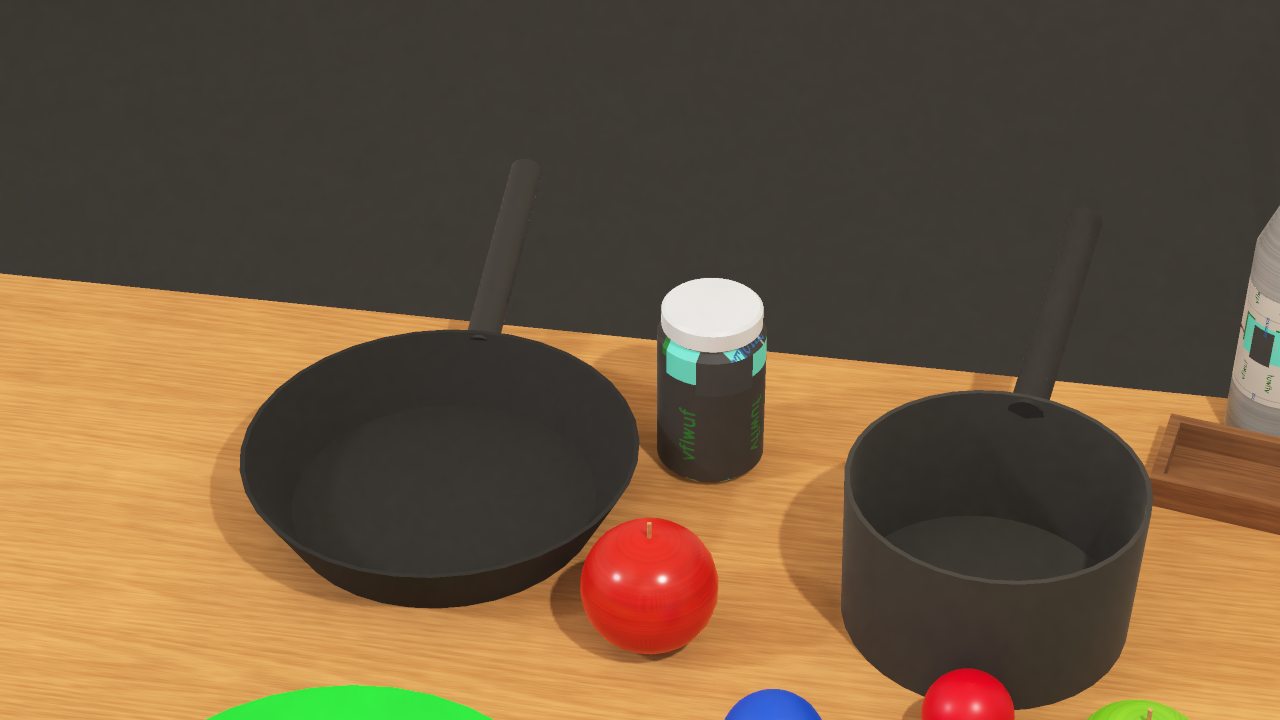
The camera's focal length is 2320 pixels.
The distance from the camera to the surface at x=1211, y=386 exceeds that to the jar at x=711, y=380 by 1.48 m.
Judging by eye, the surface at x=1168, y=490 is 1.41 m from the camera.
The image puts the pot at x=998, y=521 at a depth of 1.40 m.
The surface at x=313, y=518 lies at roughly 1.40 m from the camera.
